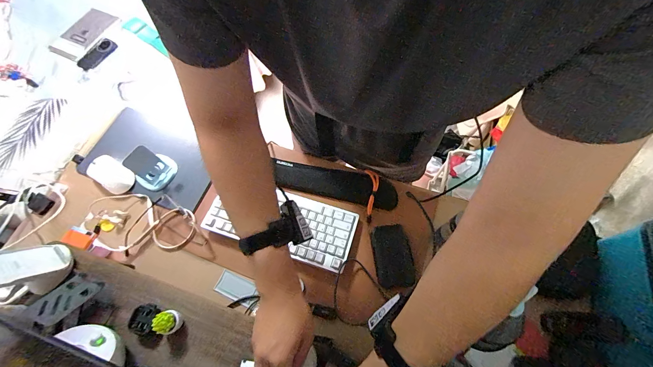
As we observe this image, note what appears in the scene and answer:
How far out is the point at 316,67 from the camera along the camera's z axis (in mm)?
317

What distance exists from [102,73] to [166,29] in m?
1.004

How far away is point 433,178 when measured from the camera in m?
1.129

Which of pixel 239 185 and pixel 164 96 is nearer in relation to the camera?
pixel 239 185

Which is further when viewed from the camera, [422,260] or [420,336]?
[422,260]

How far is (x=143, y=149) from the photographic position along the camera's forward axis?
60.7 cm

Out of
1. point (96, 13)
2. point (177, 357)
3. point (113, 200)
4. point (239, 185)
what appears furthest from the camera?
point (96, 13)

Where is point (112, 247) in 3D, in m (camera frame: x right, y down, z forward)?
(-0.462, 0.138, 0.615)

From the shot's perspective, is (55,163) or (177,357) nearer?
(177,357)

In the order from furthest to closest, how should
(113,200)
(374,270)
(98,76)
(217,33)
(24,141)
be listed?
(98,76), (24,141), (113,200), (374,270), (217,33)

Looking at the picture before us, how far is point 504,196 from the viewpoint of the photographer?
0.248 metres

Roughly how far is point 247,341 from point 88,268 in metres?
0.305

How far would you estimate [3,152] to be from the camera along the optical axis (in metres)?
0.792

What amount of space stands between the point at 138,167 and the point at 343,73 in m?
0.520

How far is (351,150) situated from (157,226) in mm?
459

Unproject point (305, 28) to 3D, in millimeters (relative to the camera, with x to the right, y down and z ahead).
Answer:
(-20, -148, 272)

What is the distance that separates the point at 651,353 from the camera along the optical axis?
406mm

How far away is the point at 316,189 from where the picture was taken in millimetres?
675

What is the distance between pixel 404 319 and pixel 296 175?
1.359 feet

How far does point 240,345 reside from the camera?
476 millimetres

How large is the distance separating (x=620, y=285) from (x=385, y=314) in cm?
41.0

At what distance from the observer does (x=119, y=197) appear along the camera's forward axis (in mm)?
659

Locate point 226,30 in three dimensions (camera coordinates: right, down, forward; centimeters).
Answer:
(-9.7, -14.7, 27.4)
